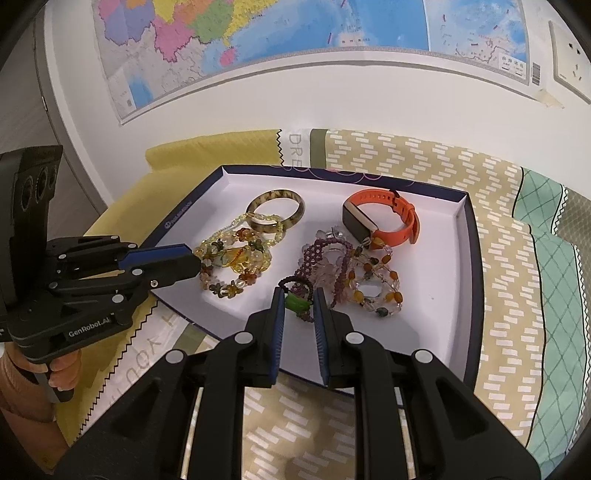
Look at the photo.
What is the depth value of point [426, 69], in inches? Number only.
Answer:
6.8
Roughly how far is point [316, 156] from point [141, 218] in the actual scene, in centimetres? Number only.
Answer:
28.9
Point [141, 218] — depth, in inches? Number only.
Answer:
11.9
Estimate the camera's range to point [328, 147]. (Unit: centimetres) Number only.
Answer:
28.0
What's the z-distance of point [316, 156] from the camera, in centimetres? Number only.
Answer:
29.7
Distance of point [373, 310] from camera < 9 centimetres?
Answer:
No
